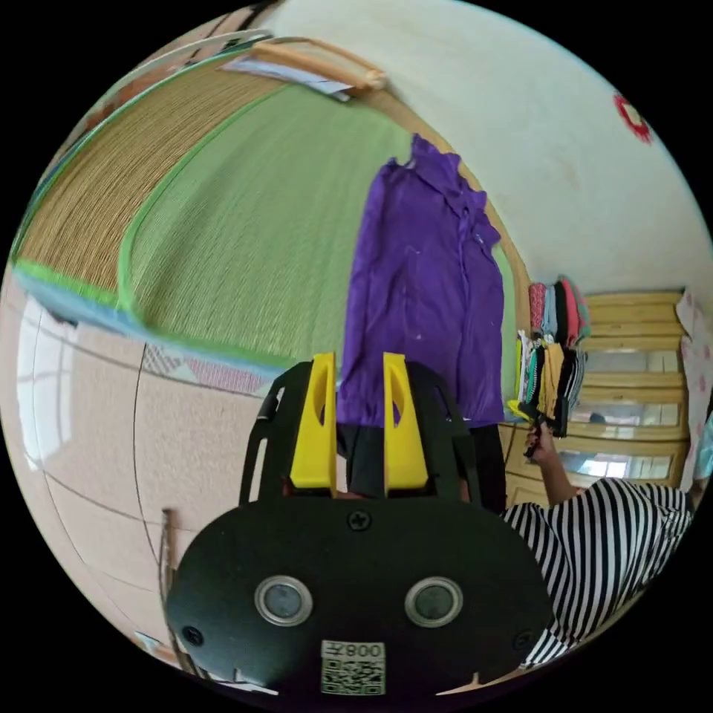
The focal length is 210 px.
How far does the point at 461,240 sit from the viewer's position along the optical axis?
542 mm

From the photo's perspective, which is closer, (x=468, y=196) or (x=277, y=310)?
(x=277, y=310)

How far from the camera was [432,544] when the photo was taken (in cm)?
4.1

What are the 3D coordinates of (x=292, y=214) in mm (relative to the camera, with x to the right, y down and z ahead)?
(-101, -227, 262)

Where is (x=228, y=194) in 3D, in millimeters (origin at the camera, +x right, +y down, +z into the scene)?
(-186, -240, 202)

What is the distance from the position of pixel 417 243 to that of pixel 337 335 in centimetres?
29.9

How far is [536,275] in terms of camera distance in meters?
1.250

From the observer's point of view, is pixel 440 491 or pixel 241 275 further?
pixel 241 275

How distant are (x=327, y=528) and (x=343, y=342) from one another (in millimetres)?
272

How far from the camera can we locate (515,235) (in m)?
1.013

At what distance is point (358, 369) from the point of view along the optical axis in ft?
0.966

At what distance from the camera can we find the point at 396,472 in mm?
66

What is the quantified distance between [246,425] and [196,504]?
0.518 m

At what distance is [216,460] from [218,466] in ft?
0.108

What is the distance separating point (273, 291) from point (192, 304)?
0.104m

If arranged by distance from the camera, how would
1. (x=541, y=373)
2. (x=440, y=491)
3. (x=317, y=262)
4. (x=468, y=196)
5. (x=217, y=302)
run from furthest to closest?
(x=541, y=373)
(x=468, y=196)
(x=317, y=262)
(x=217, y=302)
(x=440, y=491)

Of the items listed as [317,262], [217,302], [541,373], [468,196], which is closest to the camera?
[217,302]

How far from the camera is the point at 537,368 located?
2.840ft

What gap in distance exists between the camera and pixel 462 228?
56.4cm

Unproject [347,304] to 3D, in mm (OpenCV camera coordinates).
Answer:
(-19, -89, 309)

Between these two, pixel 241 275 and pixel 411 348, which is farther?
pixel 411 348

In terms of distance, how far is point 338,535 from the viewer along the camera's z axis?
0.143 ft

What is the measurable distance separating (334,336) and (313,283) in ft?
0.274
